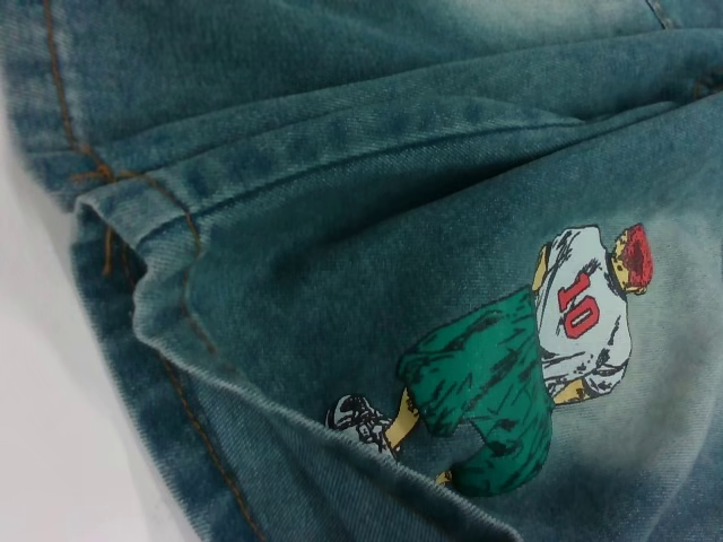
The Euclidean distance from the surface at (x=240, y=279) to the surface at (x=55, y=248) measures 4.6 cm.
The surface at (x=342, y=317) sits 18.5 cm from the camera.
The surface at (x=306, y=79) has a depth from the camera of 21.2 cm.
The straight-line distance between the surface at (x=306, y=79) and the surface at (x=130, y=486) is 12.6 cm.
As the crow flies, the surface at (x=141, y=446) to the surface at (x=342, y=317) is 6.0 cm.
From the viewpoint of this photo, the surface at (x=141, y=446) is 17.2 cm away.
